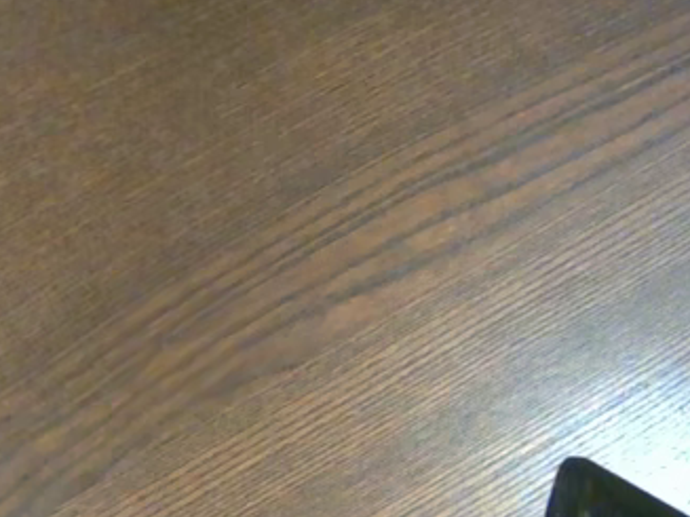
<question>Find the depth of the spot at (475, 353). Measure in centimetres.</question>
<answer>Somewhere near 23.3 centimetres.</answer>
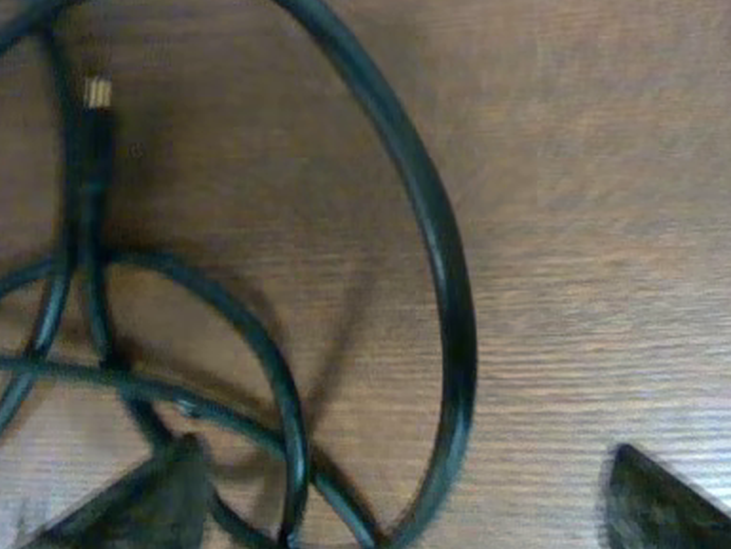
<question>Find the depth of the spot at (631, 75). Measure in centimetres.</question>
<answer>Somewhere near 14.7 centimetres.</answer>
